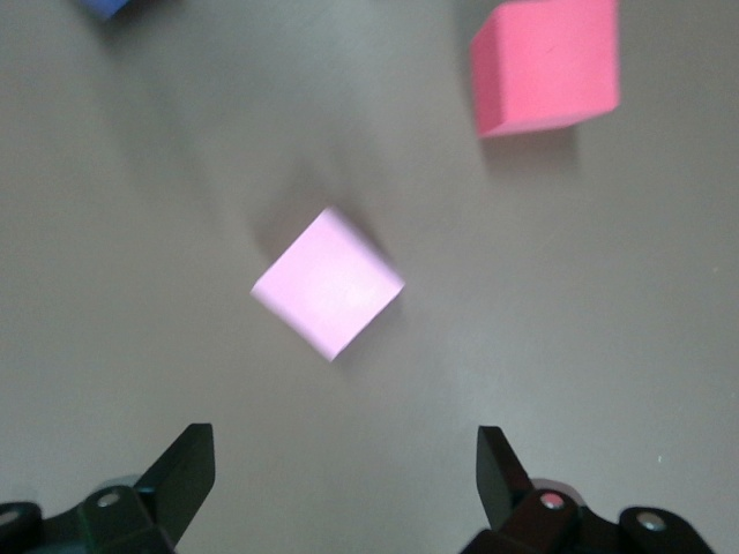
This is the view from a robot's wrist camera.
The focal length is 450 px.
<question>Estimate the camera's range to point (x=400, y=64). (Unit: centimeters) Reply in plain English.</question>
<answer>From the lens, point (x=400, y=64) is about 29 centimetres away.</answer>
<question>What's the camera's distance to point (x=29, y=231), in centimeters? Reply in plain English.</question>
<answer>From the lens, point (x=29, y=231) is about 31 centimetres away.</answer>
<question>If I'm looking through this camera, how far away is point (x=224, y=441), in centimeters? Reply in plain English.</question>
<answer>From the viewpoint of this photo, point (x=224, y=441) is 34 centimetres away.</answer>
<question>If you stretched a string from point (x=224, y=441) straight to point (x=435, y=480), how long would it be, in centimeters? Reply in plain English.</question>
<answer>distance from point (x=224, y=441) to point (x=435, y=480) is roughly 17 centimetres</answer>
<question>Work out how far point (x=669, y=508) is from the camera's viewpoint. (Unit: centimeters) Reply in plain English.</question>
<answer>By my estimate, point (x=669, y=508) is 35 centimetres from the camera.</answer>
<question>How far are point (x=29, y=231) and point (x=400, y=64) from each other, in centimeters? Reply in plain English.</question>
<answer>The distance separating point (x=29, y=231) and point (x=400, y=64) is roughly 28 centimetres.</answer>
